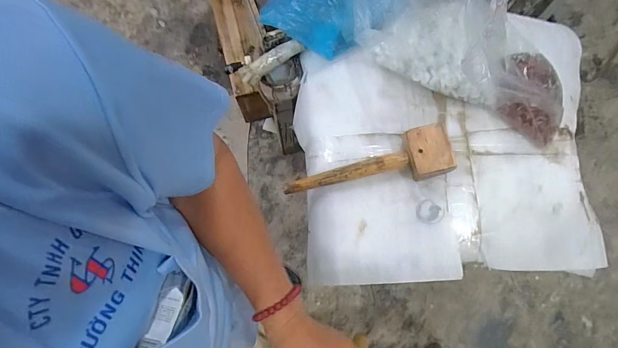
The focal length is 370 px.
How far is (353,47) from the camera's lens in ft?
2.180

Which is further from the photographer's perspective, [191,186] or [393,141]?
[393,141]

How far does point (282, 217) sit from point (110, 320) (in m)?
1.120

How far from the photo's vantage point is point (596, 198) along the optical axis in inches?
53.31

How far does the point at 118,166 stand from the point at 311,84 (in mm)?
536

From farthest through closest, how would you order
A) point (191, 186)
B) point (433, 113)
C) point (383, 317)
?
point (383, 317)
point (433, 113)
point (191, 186)

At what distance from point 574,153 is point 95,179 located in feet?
2.468

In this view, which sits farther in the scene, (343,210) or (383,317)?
(383,317)

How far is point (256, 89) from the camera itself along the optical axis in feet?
3.325

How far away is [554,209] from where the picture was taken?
0.629 meters

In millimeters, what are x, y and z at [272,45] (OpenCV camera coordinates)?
(-69, -247, 716)

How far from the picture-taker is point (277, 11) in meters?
0.624

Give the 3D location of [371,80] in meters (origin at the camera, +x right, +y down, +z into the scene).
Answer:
(0.113, -0.170, 0.677)

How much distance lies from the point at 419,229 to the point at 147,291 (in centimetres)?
45.6

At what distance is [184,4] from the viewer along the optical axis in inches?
56.12

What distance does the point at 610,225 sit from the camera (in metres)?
1.321

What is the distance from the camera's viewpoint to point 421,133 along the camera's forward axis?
59.6cm

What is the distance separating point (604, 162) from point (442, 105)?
3.691 feet

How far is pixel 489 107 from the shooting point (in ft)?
2.159

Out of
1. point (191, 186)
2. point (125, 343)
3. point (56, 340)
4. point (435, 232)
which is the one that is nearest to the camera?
point (56, 340)

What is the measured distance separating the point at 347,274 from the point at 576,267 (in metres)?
0.401

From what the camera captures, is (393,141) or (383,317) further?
(383,317)

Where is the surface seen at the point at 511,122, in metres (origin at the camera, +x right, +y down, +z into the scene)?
(0.352, -0.090, 0.646)
